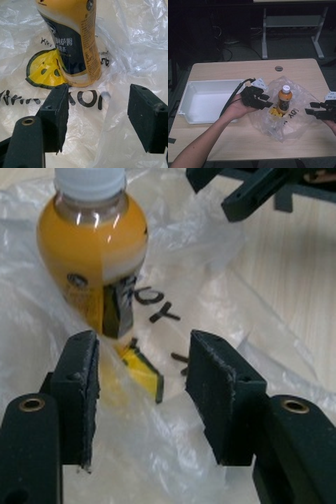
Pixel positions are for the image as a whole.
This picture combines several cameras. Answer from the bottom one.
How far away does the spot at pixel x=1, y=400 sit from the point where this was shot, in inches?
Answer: 5.8 inches
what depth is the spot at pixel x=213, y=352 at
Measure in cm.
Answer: 9.1 centimetres
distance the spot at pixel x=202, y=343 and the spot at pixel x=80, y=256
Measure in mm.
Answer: 77 millimetres
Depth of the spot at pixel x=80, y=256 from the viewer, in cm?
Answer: 13.9 centimetres
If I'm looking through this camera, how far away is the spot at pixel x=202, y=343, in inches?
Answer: 3.8 inches
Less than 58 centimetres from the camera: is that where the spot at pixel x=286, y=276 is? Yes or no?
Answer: yes
